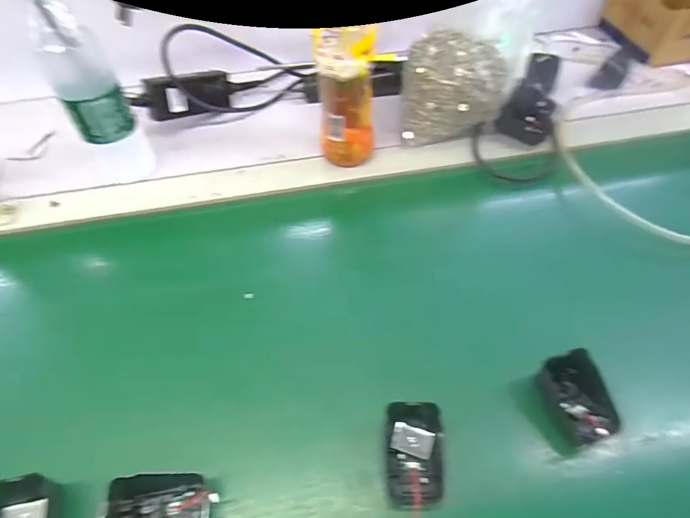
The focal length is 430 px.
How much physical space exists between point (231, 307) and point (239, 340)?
0.189ft

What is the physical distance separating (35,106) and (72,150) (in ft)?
0.569

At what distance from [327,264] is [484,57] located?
39.8cm

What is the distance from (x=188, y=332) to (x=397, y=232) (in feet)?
1.273

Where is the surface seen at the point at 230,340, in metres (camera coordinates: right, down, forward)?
(-0.197, 0.140, 0.734)

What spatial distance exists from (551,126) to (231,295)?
0.555 metres

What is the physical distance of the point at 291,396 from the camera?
0.722 metres

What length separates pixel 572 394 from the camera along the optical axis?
361mm

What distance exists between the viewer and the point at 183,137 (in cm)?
57.7

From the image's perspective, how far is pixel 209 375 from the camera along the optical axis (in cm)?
71.5

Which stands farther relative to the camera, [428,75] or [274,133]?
[274,133]

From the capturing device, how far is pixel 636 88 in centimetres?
63.4

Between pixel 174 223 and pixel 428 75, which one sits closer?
pixel 428 75

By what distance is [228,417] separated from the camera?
70.0cm

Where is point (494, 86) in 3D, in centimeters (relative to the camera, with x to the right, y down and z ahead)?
(17.8, -20.5, 51.1)

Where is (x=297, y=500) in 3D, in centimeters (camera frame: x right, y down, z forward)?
(-3.7, 18.9, 33.6)

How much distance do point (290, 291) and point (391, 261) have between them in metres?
0.183

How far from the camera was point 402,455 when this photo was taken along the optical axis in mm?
339

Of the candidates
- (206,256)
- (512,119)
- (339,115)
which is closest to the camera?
(339,115)

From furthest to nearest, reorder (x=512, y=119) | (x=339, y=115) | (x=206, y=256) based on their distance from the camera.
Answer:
1. (x=206, y=256)
2. (x=512, y=119)
3. (x=339, y=115)

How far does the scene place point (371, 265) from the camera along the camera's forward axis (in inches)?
28.79

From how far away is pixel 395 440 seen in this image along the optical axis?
1.115 feet

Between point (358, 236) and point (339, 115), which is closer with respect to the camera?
point (339, 115)
